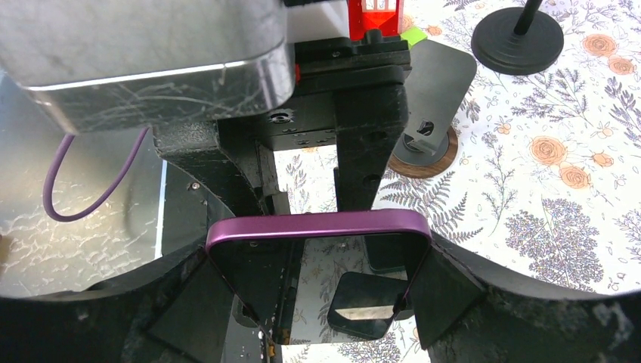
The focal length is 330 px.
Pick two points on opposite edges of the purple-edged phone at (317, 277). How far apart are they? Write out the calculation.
Actual span ≈ 7.0 cm
Edge pixels: (228, 283), (416, 272)
Span in the image = √((416 − 228)² + (283 − 272)²) = 188 px
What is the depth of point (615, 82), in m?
0.399
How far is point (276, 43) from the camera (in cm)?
4.6
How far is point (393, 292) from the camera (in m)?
0.130
